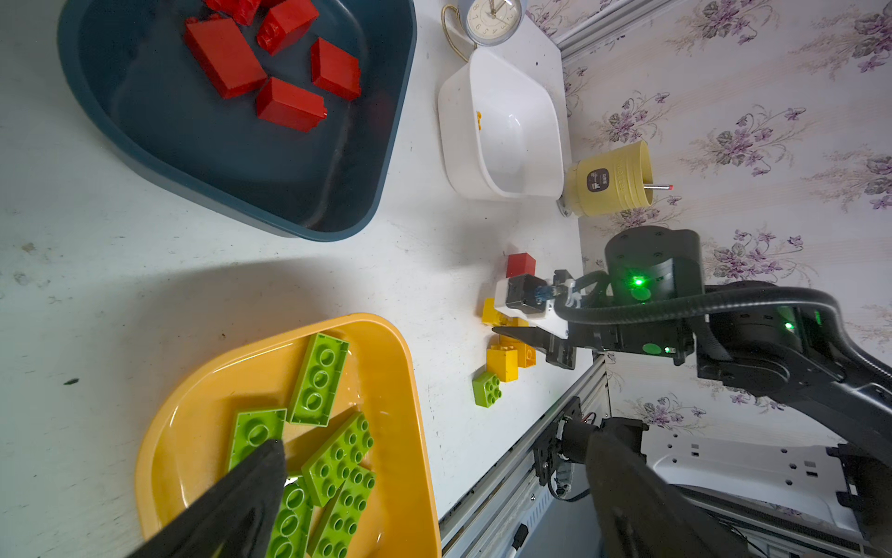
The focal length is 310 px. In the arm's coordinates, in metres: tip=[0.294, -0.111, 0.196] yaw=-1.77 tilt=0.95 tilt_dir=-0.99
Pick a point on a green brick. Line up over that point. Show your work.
Green brick: pixel (314, 396)
Where the gripper would land: (252, 380)
Gap right in the picture ≈ 0.044 m
Gap up in the picture ≈ -0.017 m
Picture right, in the arm's axes = (cos(yaw), sin(yaw)) = (cos(-1.77), sin(-1.77)) = (-0.198, -0.980)
Picture up, in the arm's axes = (-sin(yaw), cos(yaw)) = (0.980, -0.198)
Move = gap right * picture right + gap up * picture up = 0.044 * (-0.198, -0.980) + (-0.017) * (0.980, -0.198) = (-0.025, -0.040) m
Goal = tip + move = (0.294, -0.111) + (-0.025, -0.040) = (0.269, -0.151) m
Length of the move = sqrt((-0.025)^2 + (-0.040)^2) = 0.047 m
Lined up to begin with (within 0.02 m)? 0.047 >= 0.02, so no
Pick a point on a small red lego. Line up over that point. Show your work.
Small red lego: pixel (292, 107)
Where the gripper would land: (252, 380)
Gap right in the picture ≈ 0.005 m
Gap up in the picture ≈ 0.184 m
Picture right, in the arm's axes = (cos(yaw), sin(yaw)) = (cos(-1.77), sin(-1.77)) = (-0.198, -0.980)
Picture up, in the arm's axes = (-sin(yaw), cos(yaw)) = (0.980, -0.198)
Move = gap right * picture right + gap up * picture up = 0.005 * (-0.198, -0.980) + 0.184 * (0.980, -0.198) = (0.179, -0.041) m
Goal = tip + move = (0.294, -0.111) + (0.179, -0.041) = (0.473, -0.152) m
Length of the move = sqrt(0.179^2 + (-0.041)^2) = 0.184 m
Lined up to begin with (within 0.02 m)? 0.184 >= 0.02, so no
